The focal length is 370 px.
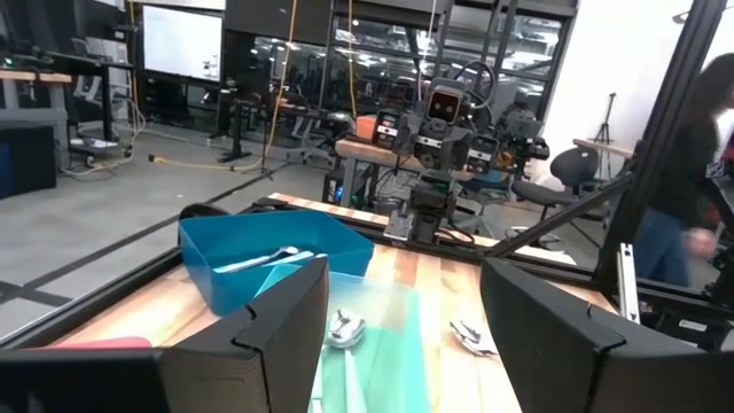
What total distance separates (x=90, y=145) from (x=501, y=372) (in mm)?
4303

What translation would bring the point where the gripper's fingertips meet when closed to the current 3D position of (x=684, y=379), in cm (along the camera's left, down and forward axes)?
(-2.8, 0.2, -6.4)

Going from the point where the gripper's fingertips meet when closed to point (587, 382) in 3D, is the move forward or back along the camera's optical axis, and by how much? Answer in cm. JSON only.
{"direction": "back", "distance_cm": 4.8}

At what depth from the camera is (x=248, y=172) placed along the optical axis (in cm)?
402.8

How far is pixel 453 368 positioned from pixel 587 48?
4820 mm

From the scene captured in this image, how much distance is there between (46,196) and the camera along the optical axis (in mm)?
2677

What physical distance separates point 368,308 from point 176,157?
432.8cm

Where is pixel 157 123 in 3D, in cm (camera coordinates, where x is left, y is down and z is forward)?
(293.0, -119.4, 507.1)

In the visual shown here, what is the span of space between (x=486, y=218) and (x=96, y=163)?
3.630 meters

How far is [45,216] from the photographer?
94.10 inches

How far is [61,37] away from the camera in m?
3.150

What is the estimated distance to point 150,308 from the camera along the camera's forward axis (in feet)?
1.489

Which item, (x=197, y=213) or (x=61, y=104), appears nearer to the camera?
(x=197, y=213)

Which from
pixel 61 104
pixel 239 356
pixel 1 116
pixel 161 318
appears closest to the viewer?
pixel 239 356

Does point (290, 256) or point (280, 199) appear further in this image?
point (280, 199)

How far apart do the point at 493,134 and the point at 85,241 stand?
97.78 inches

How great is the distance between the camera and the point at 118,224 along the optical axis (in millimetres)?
2445

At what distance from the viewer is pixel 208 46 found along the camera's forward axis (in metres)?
4.160

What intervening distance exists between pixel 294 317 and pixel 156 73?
5231 mm

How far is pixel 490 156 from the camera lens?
540 mm

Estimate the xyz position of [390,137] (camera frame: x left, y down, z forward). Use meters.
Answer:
(-0.030, -0.111, 0.565)

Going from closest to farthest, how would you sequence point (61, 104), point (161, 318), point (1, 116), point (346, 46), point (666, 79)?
point (161, 318) → point (666, 79) → point (1, 116) → point (61, 104) → point (346, 46)

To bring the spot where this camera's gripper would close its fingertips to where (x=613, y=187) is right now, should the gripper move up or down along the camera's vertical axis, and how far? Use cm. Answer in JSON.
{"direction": "up", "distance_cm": 6.0}

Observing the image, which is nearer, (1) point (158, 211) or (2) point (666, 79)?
(2) point (666, 79)

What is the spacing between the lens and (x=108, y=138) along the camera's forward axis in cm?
384.1

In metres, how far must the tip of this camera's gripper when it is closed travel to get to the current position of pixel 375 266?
0.561

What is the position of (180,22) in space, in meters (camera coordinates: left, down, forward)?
(2.125, -2.097, 4.111)
